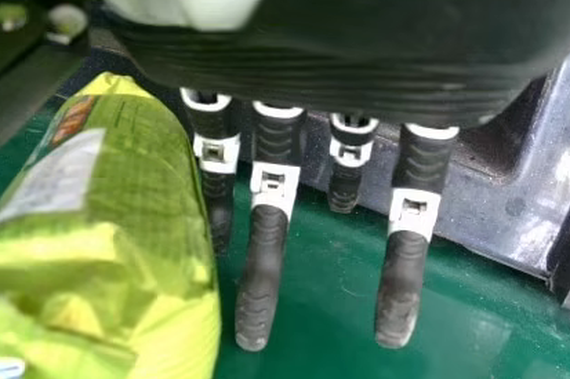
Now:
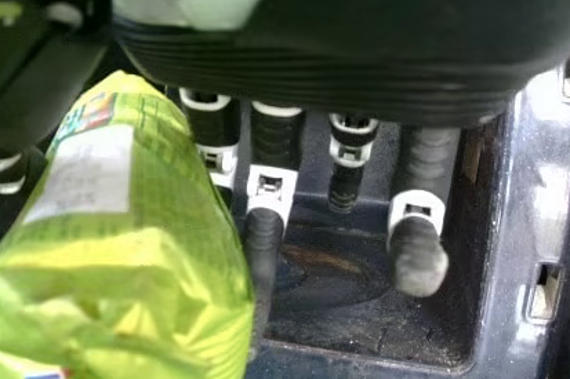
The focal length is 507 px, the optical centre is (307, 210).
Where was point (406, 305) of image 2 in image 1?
hidden
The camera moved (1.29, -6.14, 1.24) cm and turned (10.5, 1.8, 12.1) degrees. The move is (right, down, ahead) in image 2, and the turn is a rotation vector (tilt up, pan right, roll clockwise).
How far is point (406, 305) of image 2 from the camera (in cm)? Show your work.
Same point in image 1: hidden, so can't triangulate
Estimated depth ≈ 29.0 cm
